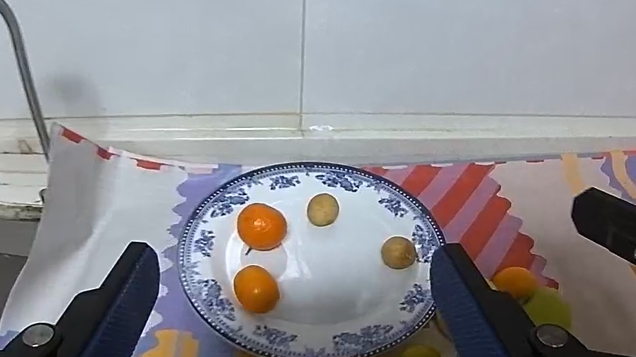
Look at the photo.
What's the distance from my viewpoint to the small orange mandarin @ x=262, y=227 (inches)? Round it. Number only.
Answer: 13
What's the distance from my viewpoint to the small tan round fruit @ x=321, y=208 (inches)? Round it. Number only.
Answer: 14
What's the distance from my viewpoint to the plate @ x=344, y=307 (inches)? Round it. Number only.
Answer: 12
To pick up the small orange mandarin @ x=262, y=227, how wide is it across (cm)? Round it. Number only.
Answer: 4
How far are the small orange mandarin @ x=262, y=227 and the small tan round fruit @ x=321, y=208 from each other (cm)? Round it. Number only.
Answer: 6
